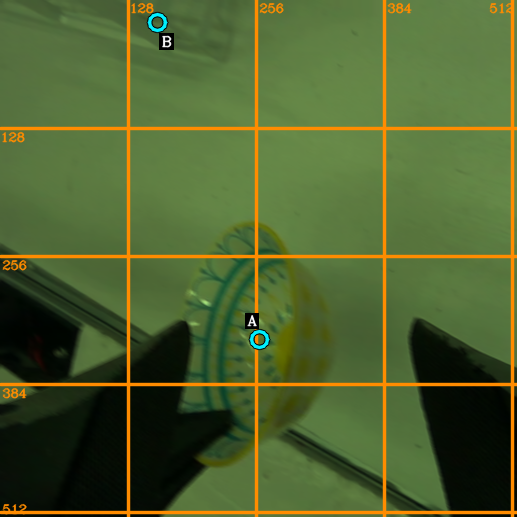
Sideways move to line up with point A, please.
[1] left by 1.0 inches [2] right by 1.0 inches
[1] left by 1.0 inches

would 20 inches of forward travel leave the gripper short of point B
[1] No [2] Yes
[1] No

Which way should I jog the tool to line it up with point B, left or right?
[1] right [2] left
[2] left

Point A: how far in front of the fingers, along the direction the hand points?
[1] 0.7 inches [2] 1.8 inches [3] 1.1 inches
[2] 1.8 inches

